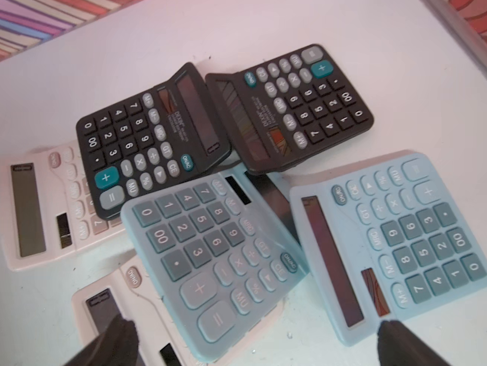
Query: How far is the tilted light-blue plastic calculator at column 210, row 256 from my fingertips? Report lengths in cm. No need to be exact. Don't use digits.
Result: Ten centimetres.
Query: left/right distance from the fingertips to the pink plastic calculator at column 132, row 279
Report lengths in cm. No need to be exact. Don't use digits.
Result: Twelve centimetres to the left.
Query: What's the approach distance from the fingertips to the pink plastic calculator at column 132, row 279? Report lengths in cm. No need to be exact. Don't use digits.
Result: Eleven centimetres.
